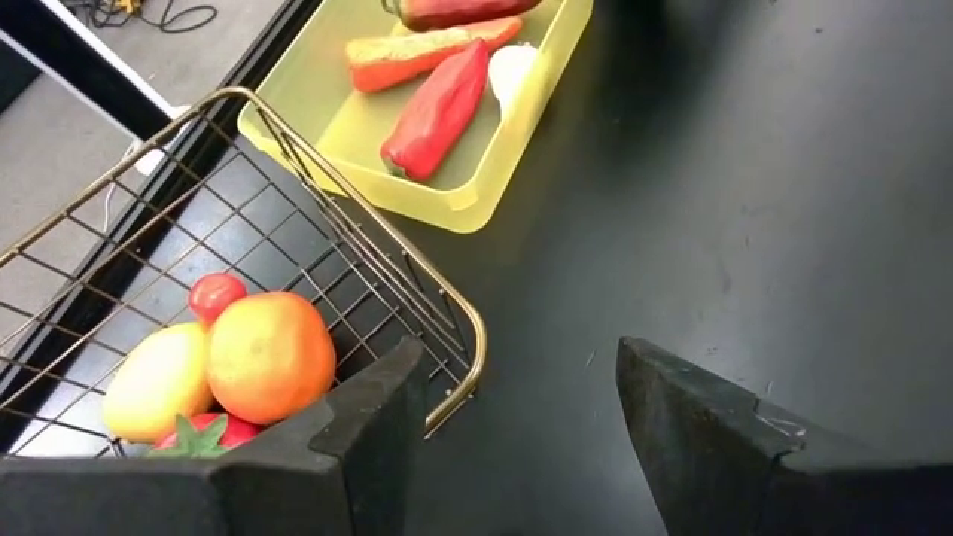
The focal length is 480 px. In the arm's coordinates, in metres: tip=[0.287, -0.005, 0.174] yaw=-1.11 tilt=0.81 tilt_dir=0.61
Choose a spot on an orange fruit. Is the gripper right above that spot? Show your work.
Orange fruit: pixel (270, 344)
Where the gripper would land: (551, 447)
Gap right in the picture ≈ -0.146 m
Gap up in the picture ≈ 0.048 m
Picture right, in the arm's axes = (cos(yaw), sin(yaw)) = (cos(-1.11), sin(-1.11)) = (0.445, -0.896)
Picture up, in the arm's axes = (-sin(yaw), cos(yaw)) = (0.896, 0.445)
Move = gap right * picture right + gap up * picture up = -0.146 * (0.445, -0.896) + 0.048 * (0.896, 0.445) = (-0.022, 0.152) m
New position = tip + move = (0.287, -0.005) + (-0.022, 0.152) = (0.265, 0.147) m
Distance to move = sqrt((-0.022)^2 + 0.152^2) = 0.154 m
Lined up (within 0.02 m)? 0.154 >= 0.02, so no
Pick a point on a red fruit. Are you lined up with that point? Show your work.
Red fruit: pixel (216, 291)
Where the gripper would land: (551, 447)
Gap right in the picture ≈ -0.198 m
Gap up in the picture ≈ 0.089 m
Picture right, in the arm's axes = (cos(yaw), sin(yaw)) = (cos(-1.11), sin(-1.11)) = (0.445, -0.896)
Picture up, in the arm's axes = (-sin(yaw), cos(yaw)) = (0.896, 0.445)
Move = gap right * picture right + gap up * picture up = -0.198 * (0.445, -0.896) + 0.089 * (0.896, 0.445) = (-0.008, 0.217) m
New position = tip + move = (0.287, -0.005) + (-0.008, 0.217) = (0.279, 0.212) m
Distance to move = sqrt((-0.008)^2 + 0.217^2) = 0.217 m
Lined up (within 0.02 m)? 0.217 >= 0.02, so no
